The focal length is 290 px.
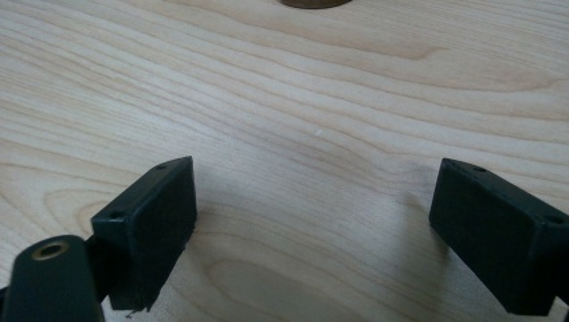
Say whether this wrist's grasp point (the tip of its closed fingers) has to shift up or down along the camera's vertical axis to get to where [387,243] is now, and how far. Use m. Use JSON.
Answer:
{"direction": "down", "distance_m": 0.022}

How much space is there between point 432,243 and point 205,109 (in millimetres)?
101

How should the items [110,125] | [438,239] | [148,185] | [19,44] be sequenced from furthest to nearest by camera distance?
1. [19,44]
2. [110,125]
3. [438,239]
4. [148,185]

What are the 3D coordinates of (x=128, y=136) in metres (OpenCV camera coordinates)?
(-0.064, -0.010, 0.119)

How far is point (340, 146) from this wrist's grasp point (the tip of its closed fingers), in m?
0.018

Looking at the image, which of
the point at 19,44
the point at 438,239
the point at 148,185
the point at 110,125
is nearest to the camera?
the point at 148,185

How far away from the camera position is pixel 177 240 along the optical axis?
0.256 feet

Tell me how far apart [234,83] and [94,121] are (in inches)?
2.41

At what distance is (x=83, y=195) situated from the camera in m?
0.108

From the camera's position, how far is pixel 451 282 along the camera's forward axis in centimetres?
9.3

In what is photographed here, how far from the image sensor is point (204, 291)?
9.3cm

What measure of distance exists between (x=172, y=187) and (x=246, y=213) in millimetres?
35

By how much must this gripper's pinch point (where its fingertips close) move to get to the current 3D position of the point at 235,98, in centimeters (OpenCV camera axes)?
(-3.0, -3.4, 1.5)

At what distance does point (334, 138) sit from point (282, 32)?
6.6cm

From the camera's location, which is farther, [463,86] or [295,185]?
[463,86]

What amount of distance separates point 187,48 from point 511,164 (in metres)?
0.150

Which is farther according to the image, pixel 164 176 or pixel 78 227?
pixel 78 227

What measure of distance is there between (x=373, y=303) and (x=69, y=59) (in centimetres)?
16.9

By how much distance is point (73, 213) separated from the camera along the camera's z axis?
0.104 m

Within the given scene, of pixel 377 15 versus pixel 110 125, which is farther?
pixel 377 15

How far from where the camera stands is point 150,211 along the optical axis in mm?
66

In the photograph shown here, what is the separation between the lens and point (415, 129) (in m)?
0.120

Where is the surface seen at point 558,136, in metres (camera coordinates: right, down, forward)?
(0.112, -0.010, 0.118)

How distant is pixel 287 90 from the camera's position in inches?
5.08

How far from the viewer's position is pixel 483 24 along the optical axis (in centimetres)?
14.8

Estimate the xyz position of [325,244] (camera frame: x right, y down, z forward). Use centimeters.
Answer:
(1.4, 2.9, 9.9)

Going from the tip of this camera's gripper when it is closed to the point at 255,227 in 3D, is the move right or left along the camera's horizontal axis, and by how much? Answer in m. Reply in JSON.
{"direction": "left", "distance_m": 0.019}
